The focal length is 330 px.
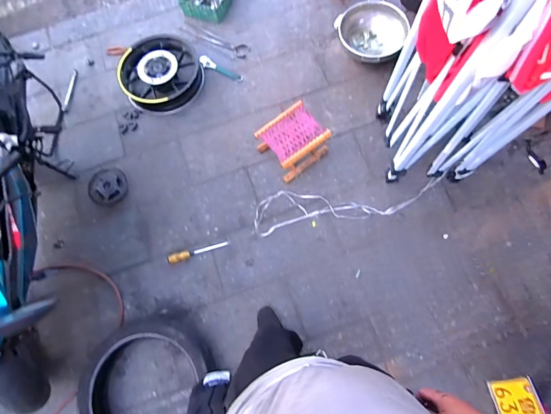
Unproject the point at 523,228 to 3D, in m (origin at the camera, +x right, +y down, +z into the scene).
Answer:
(1.249, 0.106, 1.667)

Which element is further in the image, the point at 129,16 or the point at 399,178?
the point at 129,16

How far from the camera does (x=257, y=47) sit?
80.27 inches

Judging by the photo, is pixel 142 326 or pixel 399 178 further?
pixel 399 178

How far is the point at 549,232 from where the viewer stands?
5.485 feet

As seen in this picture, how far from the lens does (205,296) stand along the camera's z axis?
1604mm

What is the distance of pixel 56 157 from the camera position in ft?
6.033

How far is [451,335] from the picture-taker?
1.536 m

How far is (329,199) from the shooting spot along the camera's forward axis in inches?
68.14

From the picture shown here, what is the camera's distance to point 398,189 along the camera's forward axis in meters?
1.717

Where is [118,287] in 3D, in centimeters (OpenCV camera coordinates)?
(-77.0, 39.1, 162.2)

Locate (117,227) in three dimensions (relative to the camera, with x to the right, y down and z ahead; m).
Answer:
(-0.822, 0.108, 1.722)

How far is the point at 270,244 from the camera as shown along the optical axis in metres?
1.661

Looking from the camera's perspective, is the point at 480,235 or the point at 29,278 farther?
the point at 480,235

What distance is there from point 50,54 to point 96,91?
1.653 ft

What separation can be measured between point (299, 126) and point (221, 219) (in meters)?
0.616

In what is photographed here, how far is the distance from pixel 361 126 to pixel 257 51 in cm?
80.1

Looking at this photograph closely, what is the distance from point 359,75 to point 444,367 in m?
1.561

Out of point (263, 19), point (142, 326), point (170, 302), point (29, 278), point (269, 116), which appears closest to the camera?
point (29, 278)

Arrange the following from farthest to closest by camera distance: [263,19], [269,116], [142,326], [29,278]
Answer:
1. [263,19]
2. [269,116]
3. [142,326]
4. [29,278]

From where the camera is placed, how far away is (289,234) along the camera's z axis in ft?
5.478

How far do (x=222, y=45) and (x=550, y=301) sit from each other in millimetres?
2233

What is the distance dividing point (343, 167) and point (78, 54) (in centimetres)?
180.6
